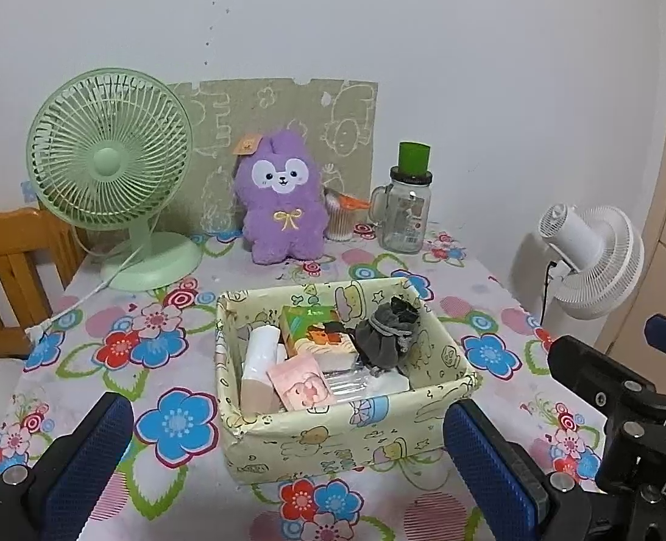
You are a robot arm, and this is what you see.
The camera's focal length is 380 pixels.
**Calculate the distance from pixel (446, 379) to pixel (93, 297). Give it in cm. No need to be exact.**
49 cm.

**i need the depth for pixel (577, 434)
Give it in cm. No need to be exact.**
32 cm.

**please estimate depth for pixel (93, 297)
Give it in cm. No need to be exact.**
48 cm.

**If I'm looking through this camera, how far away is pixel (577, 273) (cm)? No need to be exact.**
75 cm.

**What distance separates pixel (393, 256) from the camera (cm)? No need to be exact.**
64 cm.

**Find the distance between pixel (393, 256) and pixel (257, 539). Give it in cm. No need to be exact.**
50 cm.

